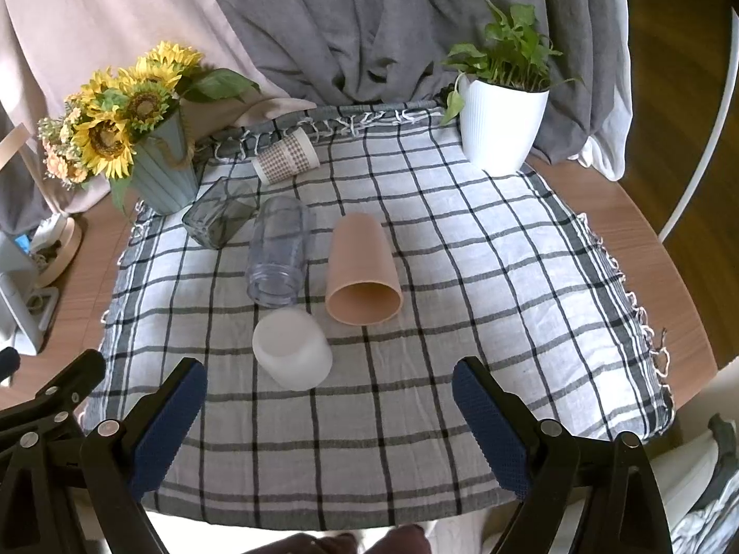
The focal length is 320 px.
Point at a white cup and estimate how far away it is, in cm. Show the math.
Location: (291, 346)
Endpoints: (265, 369), (320, 329)
Size in the image = sqrt((320 - 265)^2 + (369 - 329)^2) = 68 px
Real size ≈ 5.9 cm
Depth = focal length * real size / size in the image = 320 * 5.9 / 68 = 27.8 cm
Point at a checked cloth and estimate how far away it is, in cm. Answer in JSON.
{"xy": [506, 277], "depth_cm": 33.4}
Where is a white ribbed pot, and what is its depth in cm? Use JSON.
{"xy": [500, 119], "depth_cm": 36.1}
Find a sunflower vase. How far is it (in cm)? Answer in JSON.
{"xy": [166, 183], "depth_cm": 45.1}
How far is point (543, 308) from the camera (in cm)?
30.1
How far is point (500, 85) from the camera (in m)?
0.325
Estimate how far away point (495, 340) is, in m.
0.294
